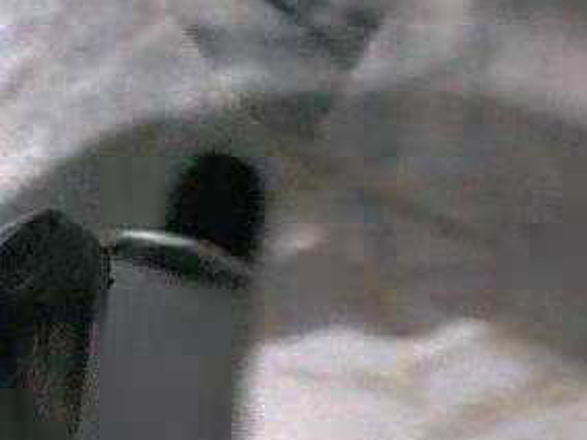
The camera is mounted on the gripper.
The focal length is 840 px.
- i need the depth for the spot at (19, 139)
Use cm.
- 61.1 centimeters.
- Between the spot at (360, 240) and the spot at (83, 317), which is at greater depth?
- The spot at (360, 240).
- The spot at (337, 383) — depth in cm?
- 62.3 centimeters.
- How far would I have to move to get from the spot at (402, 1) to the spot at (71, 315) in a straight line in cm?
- 54.8 centimeters.
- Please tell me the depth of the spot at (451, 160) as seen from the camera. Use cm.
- 60.9 centimeters.
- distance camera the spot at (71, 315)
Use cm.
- 8.9 centimeters.
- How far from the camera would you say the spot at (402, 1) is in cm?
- 60.1 centimeters.
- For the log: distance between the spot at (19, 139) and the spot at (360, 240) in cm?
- 26.0 centimeters.
